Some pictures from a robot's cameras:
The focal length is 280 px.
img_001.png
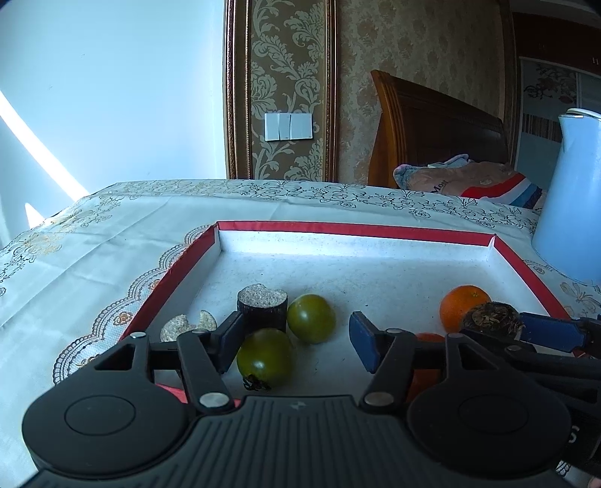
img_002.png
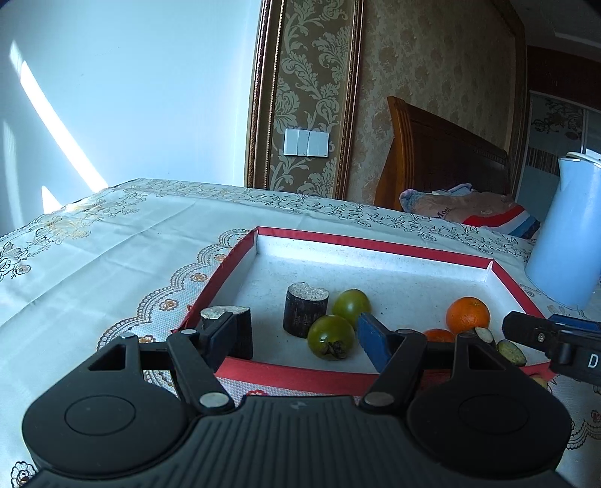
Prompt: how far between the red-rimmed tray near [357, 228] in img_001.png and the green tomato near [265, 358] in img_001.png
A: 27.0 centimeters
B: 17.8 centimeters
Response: B

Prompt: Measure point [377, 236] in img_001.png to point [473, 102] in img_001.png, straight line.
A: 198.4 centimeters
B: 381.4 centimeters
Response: A

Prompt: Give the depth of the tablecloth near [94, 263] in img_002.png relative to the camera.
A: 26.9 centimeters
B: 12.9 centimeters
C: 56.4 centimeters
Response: A

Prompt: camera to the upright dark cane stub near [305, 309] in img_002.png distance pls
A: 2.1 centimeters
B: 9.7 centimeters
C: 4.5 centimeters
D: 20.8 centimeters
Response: D

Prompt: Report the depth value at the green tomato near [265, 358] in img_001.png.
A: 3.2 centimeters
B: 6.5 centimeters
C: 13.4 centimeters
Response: C

